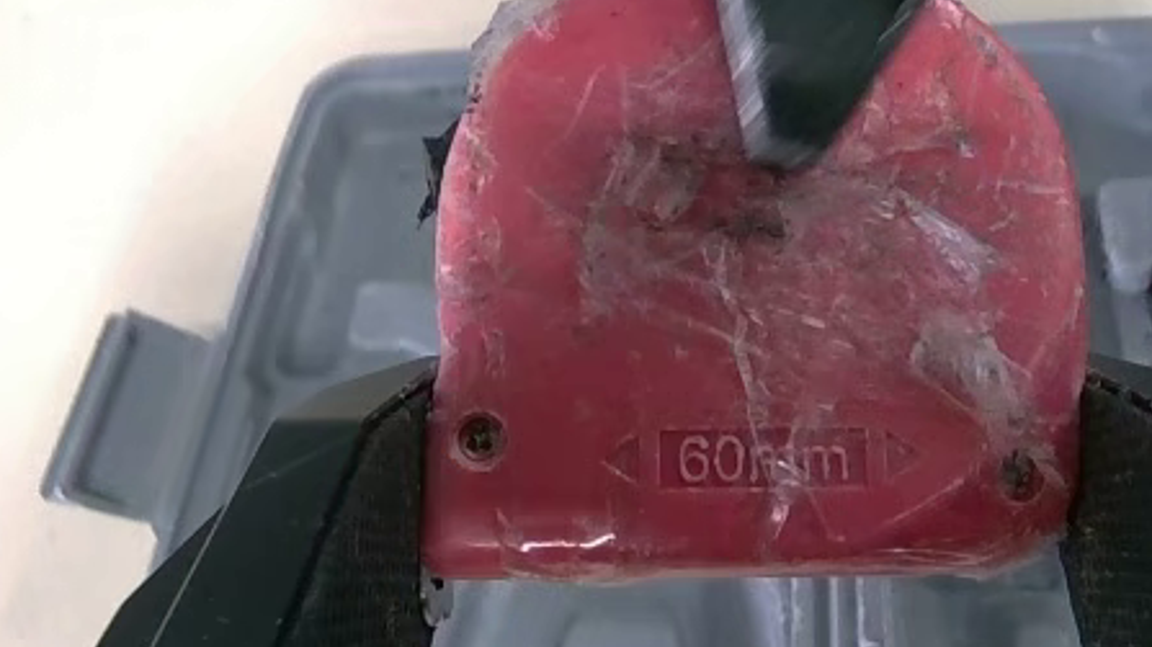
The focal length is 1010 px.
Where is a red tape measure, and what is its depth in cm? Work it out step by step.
Pixel: (596, 284)
Edges: (436, 266), (1083, 266)
Span in the image = 1083 - 436 = 647 px
True span ≈ 5.8 cm
Distance = focal length · true span / span in the image = 1010 · 5.8 / 647 = 9.1 cm
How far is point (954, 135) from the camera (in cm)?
9.1
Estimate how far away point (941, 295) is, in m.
0.088
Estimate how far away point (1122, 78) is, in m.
0.223
